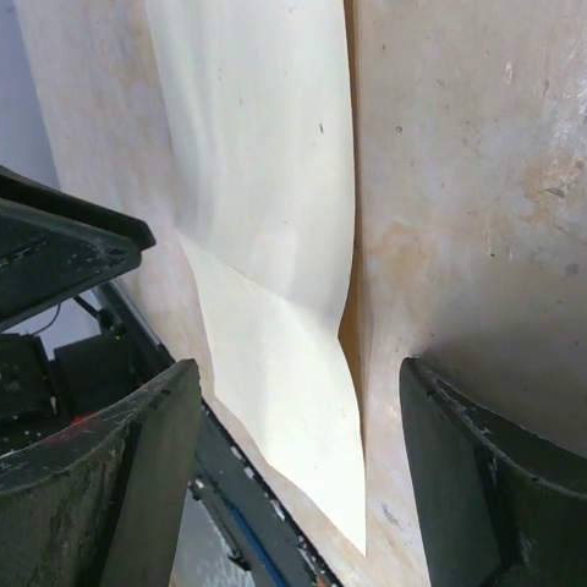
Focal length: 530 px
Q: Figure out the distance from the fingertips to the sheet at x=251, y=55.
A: 0.103 m
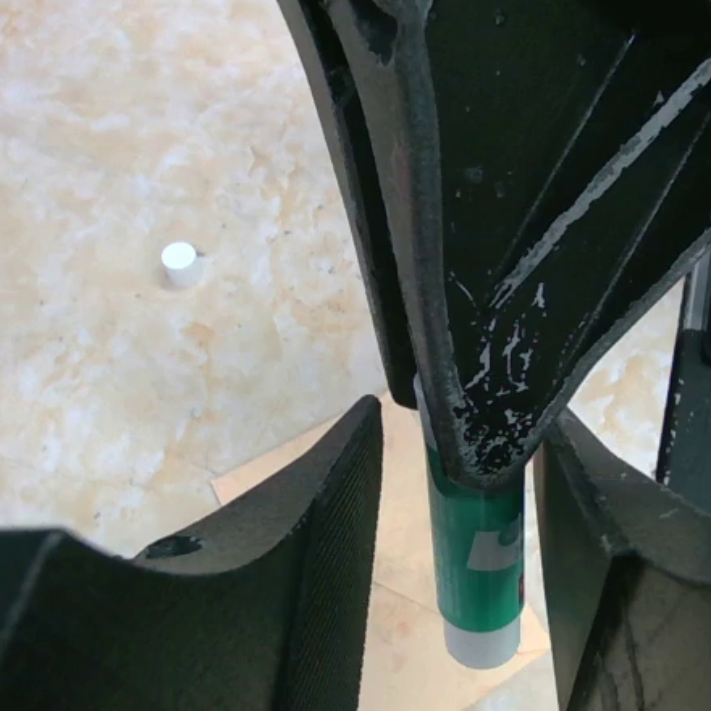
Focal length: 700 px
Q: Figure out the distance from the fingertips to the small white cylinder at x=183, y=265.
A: 0.314 m
